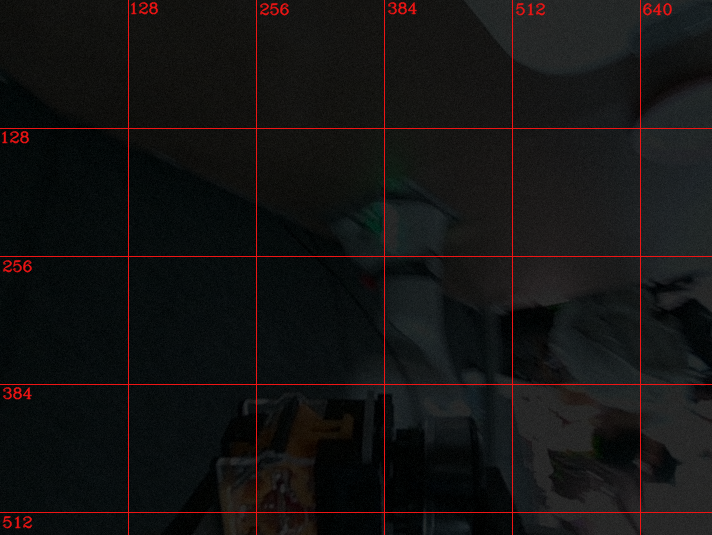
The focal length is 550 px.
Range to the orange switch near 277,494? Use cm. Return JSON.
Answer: {"answer_cm": 13.2}
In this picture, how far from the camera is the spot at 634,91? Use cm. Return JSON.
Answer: {"answer_cm": 70.9}
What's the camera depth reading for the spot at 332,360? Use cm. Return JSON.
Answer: {"answer_cm": 114.8}
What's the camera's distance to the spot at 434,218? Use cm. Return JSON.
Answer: {"answer_cm": 99.2}
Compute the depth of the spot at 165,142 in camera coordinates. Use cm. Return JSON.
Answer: {"answer_cm": 85.8}
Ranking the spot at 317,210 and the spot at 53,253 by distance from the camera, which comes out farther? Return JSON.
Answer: {"answer": "spot at 317,210"}
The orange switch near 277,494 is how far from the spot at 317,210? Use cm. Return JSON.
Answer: {"answer_cm": 93.8}
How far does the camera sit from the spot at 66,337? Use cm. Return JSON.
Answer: {"answer_cm": 76.5}
